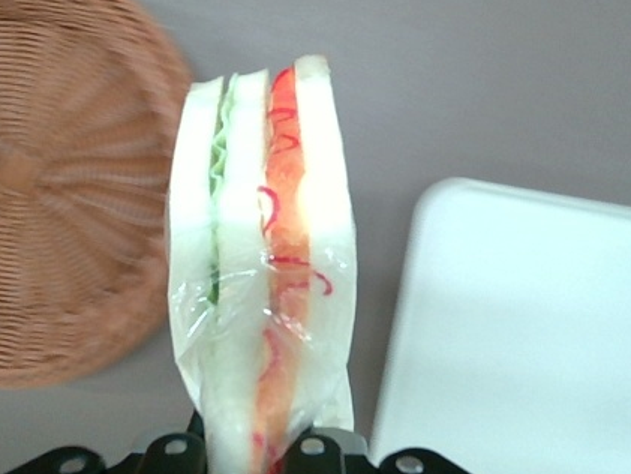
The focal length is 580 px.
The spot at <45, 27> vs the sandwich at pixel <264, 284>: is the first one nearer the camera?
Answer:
No
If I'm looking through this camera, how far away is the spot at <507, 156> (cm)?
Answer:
43.7 cm
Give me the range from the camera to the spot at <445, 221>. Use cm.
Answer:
44.0 cm
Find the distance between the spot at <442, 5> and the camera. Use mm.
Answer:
421 mm
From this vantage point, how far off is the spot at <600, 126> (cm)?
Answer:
43.5 cm
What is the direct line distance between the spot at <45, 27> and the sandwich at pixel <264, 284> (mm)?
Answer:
363 mm
